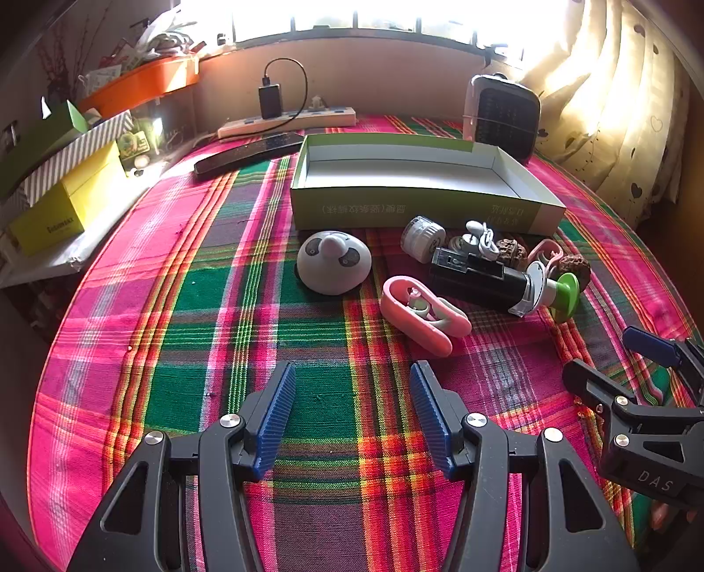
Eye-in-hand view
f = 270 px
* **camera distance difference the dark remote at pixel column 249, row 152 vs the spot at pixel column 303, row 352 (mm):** 169
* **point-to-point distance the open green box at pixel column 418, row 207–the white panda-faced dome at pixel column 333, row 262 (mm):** 79
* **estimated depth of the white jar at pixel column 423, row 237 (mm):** 156
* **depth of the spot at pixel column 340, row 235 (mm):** 159
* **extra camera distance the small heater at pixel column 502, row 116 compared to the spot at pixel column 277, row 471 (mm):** 175
